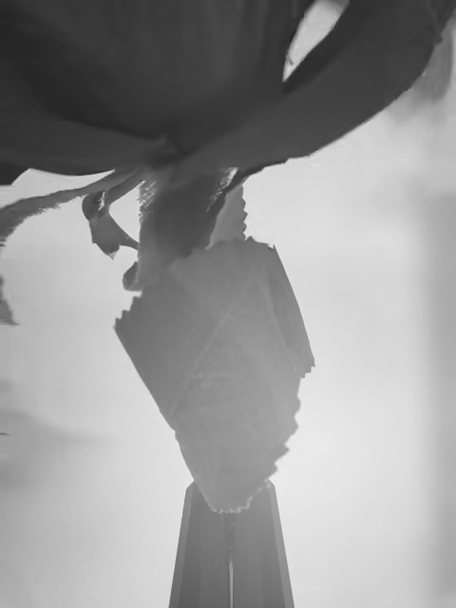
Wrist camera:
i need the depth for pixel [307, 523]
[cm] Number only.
26.2
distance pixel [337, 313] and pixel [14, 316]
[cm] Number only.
22.3
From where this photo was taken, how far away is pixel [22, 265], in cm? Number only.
25.7
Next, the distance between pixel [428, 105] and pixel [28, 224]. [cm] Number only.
27.8
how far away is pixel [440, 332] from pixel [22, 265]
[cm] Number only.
28.9
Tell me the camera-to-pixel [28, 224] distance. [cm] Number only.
25.5
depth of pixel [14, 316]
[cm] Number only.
25.9
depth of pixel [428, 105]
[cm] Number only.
24.1
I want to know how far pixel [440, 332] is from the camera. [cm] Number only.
25.0
